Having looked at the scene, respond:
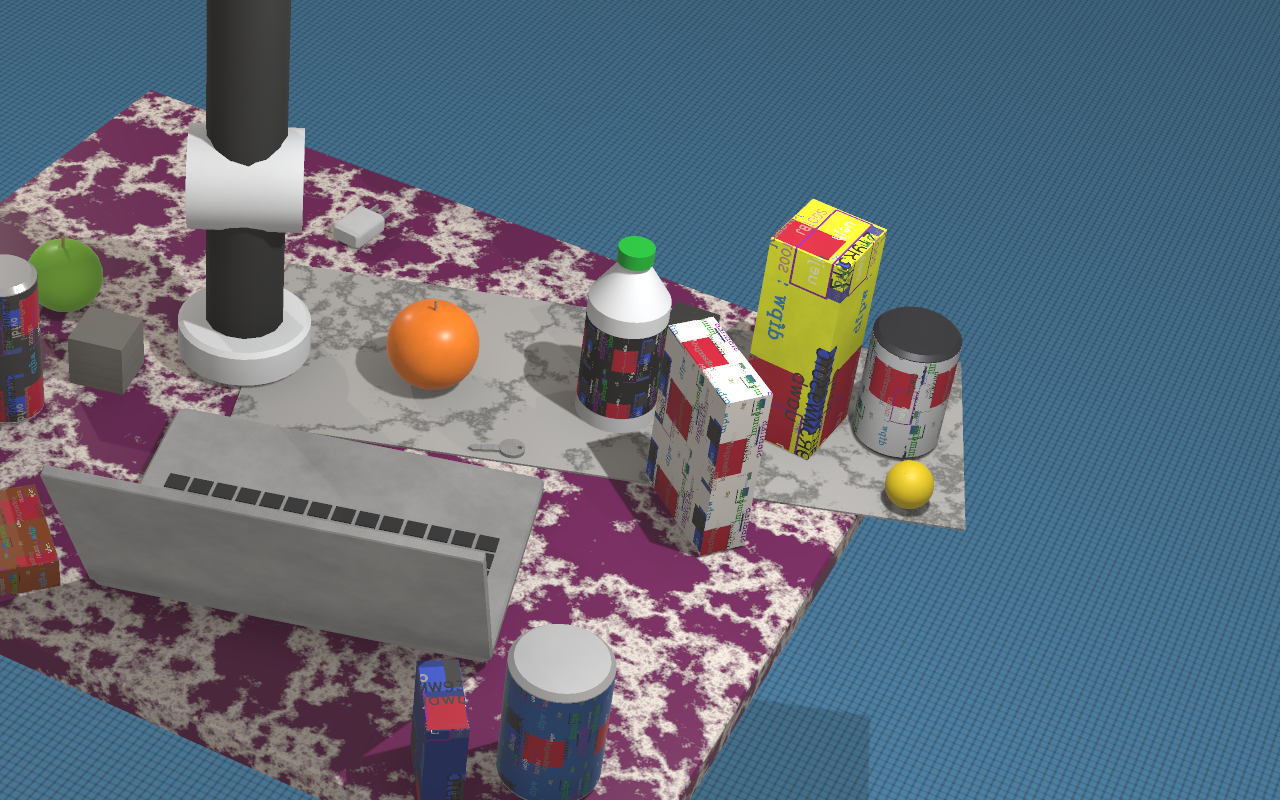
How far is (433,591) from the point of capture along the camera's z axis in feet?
5.264

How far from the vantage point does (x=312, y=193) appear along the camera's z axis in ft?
7.087

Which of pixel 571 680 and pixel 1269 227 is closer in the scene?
pixel 571 680

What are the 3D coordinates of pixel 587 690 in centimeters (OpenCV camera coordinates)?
(-3.5, 19.3, 155.1)

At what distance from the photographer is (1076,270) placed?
3.682 meters

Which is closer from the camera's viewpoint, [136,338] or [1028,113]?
[136,338]

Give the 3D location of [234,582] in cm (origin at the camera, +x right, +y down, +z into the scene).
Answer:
(-29.0, 13.1, 166.9)

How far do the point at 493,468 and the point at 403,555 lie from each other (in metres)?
0.336

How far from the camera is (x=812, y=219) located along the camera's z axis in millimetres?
1864

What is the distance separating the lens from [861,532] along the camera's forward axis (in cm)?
313.1

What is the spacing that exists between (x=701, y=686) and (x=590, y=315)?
33.6cm

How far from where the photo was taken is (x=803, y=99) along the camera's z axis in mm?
3995

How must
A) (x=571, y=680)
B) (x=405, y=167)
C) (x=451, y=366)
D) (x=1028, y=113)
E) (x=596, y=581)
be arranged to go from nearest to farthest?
(x=571, y=680)
(x=596, y=581)
(x=451, y=366)
(x=405, y=167)
(x=1028, y=113)

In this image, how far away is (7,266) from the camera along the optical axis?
1800 millimetres

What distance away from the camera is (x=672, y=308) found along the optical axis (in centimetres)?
202.6

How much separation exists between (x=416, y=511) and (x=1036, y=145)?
7.767 feet

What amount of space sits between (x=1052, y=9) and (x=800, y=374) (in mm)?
2639

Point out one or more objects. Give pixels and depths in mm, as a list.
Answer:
- can [906, 382]: 1897 mm
- block [106, 350]: 1879 mm
